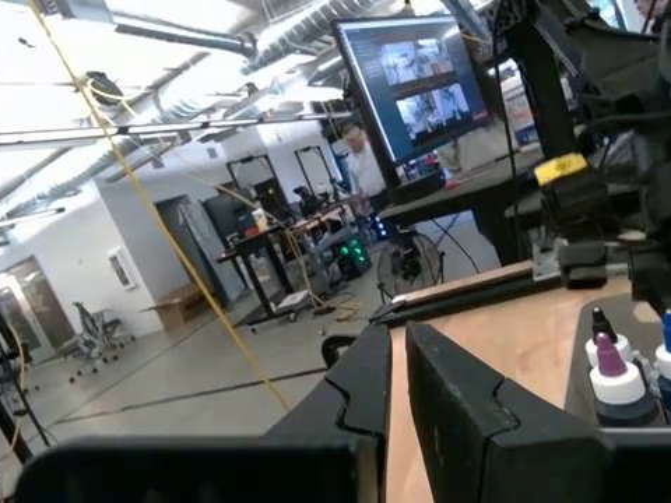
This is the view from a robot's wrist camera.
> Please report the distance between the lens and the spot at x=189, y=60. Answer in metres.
4.470 m
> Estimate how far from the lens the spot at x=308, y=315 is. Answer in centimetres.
427.6 cm
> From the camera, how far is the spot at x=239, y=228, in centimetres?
441.4 cm
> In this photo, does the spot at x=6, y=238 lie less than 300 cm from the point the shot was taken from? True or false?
false
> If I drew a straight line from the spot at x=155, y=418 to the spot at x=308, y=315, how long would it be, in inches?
61.7 in
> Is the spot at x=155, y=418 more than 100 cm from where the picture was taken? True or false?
true
